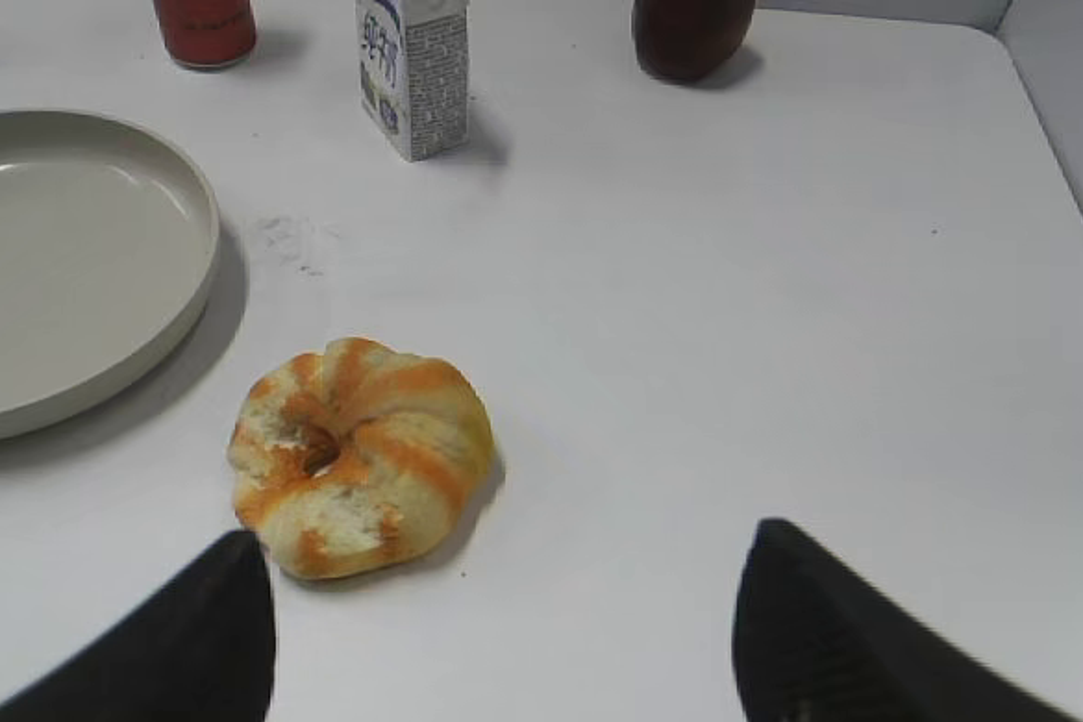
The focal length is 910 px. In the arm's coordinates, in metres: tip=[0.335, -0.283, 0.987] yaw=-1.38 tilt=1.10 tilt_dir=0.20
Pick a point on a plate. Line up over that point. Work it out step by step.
Plate: at (167, 186)
Where the gripper would land: below the picture
Error right in the picture ≈ -0.173 m
Error up in the picture ≈ 0.331 m
Picture right, in the arm's axes = (cos(yaw), sin(yaw)) = (cos(-1.38), sin(-1.38)) = (0.190, -0.982)
Picture up, in the arm's axes = (-sin(yaw), cos(yaw)) = (0.982, 0.190)
Move = error right × picture right + error up × picture up = -0.173 × (0.190, -0.982) + 0.331 × (0.982, 0.190) = (0.292, 0.233) m
Goal = tip + move = (0.335, -0.283) + (0.292, 0.233) = (0.627, -0.050) m
Distance to move = √(0.292² + 0.233²) = 0.374 m
Lined up already (within 0.02 m)? 0.374 ≥ 0.02, so no
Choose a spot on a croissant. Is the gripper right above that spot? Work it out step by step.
Croissant: at (363, 458)
Where the gripper would land: below the picture
Error right in the picture ≈ -0.053 m
Error up in the picture ≈ 0.141 m
Picture right, in the arm's axes = (cos(yaw), sin(yaw)) = (cos(-1.38), sin(-1.38)) = (0.190, -0.982)
Picture up, in the arm's axes = (-sin(yaw), cos(yaw)) = (0.982, 0.190)
Move = error right × picture right + error up × picture up = -0.053 × (0.190, -0.982) + 0.141 × (0.982, 0.190) = (0.128, 0.079) m
Goal = tip + move = (0.335, -0.283) + (0.128, 0.079) = (0.463, -0.204) m
Distance to move = √(0.128² + 0.079²) = 0.150 m
Lined up (within 0.02 m)? 0.150 ≥ 0.02, so no
